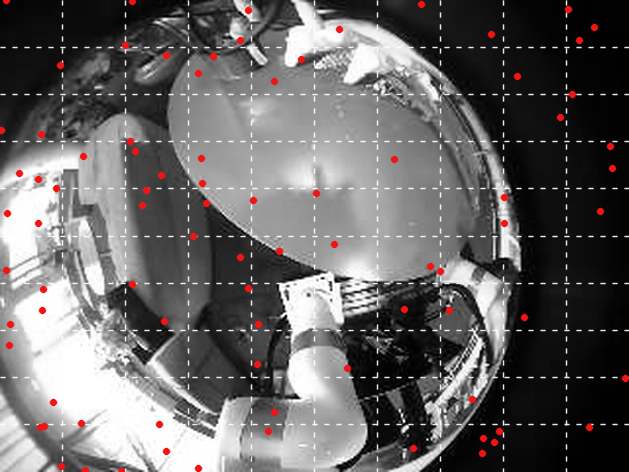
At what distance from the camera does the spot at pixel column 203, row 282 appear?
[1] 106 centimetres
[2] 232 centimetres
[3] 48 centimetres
1
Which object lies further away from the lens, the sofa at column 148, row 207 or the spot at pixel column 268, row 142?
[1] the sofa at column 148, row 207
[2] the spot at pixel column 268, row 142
1
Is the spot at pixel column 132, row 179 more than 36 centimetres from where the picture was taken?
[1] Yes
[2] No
1
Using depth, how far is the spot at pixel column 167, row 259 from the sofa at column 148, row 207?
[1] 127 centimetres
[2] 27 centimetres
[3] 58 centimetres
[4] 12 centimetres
2
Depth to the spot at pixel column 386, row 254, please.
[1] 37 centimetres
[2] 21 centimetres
2
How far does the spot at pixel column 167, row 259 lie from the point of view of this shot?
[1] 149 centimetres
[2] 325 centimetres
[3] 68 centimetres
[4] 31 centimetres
3
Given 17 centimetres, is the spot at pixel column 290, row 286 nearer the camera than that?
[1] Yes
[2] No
2
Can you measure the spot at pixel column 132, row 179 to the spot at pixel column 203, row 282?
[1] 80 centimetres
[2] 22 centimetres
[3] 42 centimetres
1
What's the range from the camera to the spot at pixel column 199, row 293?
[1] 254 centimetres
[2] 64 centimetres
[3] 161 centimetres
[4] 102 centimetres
4
